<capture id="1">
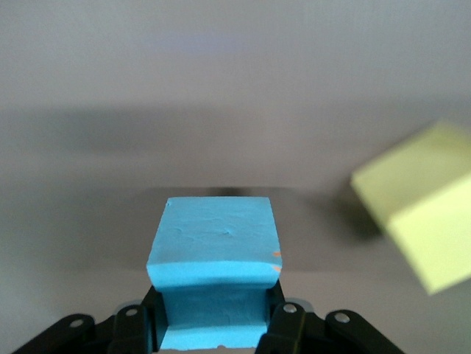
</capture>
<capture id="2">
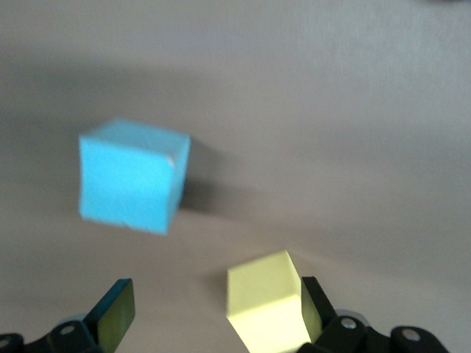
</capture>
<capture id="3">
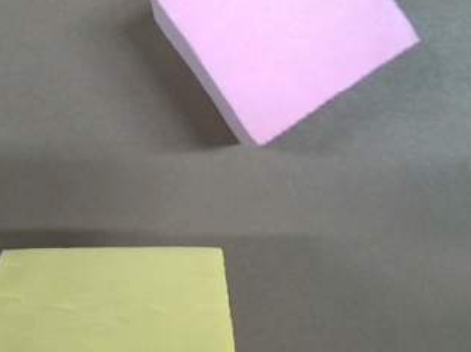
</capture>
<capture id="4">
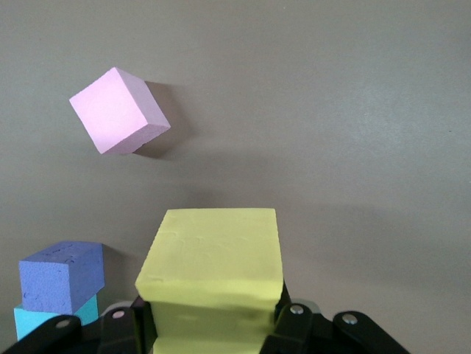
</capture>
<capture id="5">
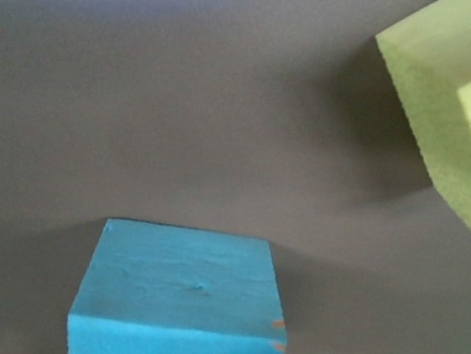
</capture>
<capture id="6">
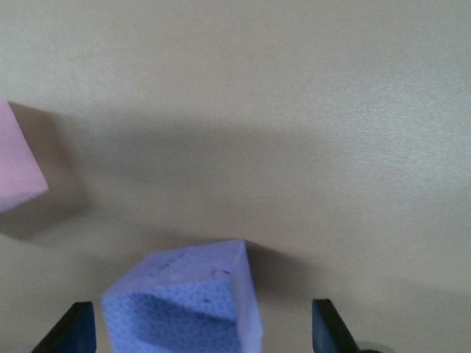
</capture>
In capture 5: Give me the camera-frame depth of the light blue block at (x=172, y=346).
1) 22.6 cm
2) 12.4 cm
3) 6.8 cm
2) 12.4 cm
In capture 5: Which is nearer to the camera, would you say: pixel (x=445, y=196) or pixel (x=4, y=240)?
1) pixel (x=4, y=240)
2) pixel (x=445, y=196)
2) pixel (x=445, y=196)
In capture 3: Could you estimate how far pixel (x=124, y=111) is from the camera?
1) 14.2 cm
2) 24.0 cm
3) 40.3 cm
2) 24.0 cm
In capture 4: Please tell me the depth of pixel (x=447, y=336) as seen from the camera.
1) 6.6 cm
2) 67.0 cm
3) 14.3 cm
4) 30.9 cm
4) 30.9 cm
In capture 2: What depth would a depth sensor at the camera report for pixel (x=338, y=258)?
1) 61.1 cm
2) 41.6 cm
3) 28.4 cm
3) 28.4 cm
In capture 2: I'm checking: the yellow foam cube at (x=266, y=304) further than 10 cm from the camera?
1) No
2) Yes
2) Yes
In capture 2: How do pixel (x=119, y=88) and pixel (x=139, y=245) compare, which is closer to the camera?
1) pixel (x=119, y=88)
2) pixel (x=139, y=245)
1) pixel (x=119, y=88)
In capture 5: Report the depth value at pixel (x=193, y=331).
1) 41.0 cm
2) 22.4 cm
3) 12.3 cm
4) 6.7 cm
3) 12.3 cm
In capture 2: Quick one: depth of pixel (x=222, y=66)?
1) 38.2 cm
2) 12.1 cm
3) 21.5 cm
3) 21.5 cm
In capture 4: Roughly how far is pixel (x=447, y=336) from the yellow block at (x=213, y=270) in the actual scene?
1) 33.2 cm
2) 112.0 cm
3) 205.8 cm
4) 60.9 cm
1) 33.2 cm
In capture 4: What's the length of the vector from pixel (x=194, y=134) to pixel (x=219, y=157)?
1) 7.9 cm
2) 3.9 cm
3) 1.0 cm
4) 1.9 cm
2) 3.9 cm
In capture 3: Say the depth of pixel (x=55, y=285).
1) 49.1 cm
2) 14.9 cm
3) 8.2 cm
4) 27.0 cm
2) 14.9 cm
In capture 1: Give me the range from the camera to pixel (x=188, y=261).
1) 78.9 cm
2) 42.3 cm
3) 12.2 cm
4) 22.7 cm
3) 12.2 cm
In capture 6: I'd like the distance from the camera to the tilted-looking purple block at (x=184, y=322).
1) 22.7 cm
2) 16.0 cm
2) 16.0 cm
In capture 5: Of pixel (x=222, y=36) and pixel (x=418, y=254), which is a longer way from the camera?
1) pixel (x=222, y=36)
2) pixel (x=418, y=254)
2) pixel (x=418, y=254)
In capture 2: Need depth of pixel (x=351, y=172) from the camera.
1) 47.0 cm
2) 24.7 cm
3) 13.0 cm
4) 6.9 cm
2) 24.7 cm
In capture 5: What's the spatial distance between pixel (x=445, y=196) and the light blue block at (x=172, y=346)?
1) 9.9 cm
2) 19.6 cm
1) 9.9 cm
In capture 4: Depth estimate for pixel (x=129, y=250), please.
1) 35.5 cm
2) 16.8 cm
1) 35.5 cm
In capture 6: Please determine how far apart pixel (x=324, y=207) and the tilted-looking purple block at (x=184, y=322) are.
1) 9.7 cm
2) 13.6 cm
1) 9.7 cm
